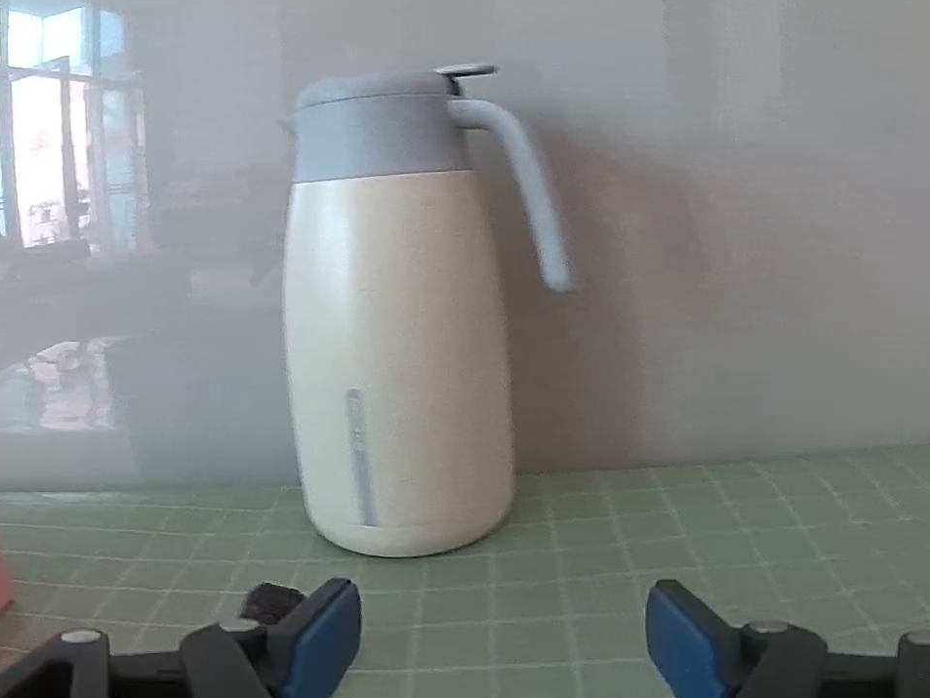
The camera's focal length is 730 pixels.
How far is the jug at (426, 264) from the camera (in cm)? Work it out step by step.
Actual size ≈ 26.2 cm
Edge pixels: (417, 71), (440, 551)
Apparent size = √((440 - 417)² + (551 - 71)²) = 481 px
Distance from the camera = focal length × actual size / apparent size = 730 × 26.2 / 481 = 39.8 cm
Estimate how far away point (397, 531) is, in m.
0.400
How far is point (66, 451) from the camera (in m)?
0.534
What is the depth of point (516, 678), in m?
0.310
